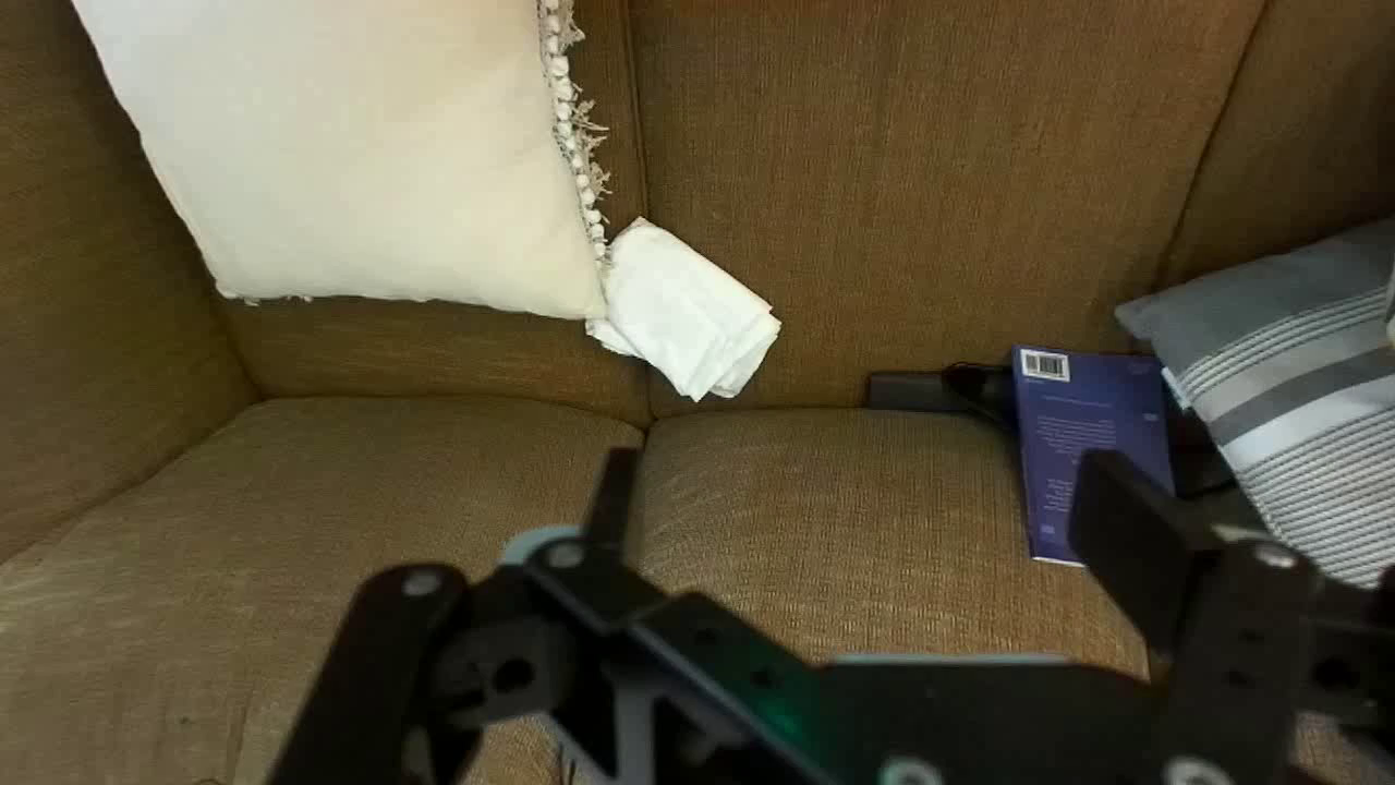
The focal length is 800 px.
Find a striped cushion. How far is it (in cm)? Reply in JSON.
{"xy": [1297, 360], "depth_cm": 64.9}
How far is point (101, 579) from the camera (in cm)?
79.3
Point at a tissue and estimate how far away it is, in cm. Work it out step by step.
Position in the image: (691, 311)
Edge pixels: (648, 362), (712, 262)
Apparent size = sqrt((712 - 648)**2 + (362 - 262)**2) = 119 px
Actual size ~ 12.9 cm
Distance = focal length * actual size / apparent size = 800 * 12.9 / 119 = 86.7 cm
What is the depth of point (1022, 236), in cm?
77.3
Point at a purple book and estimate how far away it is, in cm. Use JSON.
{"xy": [1074, 415], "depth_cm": 76.4}
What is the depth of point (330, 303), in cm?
96.4
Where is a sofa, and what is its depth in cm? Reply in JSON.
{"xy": [926, 197], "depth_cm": 77.1}
